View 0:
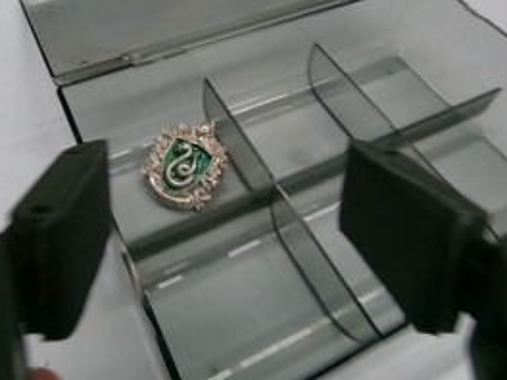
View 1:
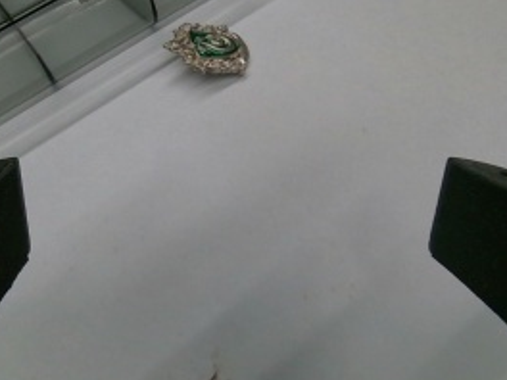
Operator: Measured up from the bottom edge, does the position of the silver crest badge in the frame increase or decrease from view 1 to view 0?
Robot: decrease
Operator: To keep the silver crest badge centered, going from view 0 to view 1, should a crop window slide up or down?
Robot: up
